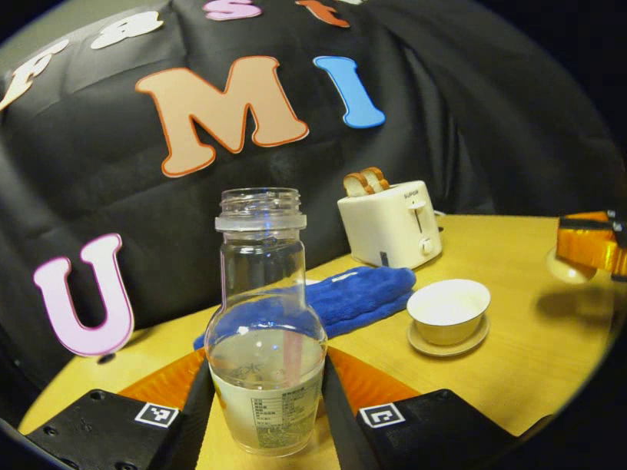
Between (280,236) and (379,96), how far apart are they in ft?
2.48

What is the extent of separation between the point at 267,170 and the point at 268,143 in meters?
0.07

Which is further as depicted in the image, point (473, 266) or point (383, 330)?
point (473, 266)

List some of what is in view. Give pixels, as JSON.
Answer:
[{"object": "cream teacup", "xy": [449, 312]}, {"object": "clear water bottle", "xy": [267, 347]}]

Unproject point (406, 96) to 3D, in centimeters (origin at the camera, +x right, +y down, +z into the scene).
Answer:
(34.2, -52.6, 66.8)

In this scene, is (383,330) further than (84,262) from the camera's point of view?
No

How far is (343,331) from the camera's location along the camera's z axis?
29.2 centimetres

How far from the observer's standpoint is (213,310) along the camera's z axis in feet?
1.53

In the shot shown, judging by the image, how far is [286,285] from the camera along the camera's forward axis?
0.10 meters

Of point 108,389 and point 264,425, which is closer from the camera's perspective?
point 264,425

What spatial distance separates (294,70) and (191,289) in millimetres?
694

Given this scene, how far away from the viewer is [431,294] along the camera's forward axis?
24.1 cm

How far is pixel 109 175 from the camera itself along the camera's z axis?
1.241 feet

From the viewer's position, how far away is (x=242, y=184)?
0.51 meters

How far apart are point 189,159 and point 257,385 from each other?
50.5 cm

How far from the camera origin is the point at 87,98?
31.0 cm

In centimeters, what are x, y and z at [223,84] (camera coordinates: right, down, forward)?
(-19.1, -41.6, 45.9)

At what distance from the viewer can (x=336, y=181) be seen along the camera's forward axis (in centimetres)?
59.5
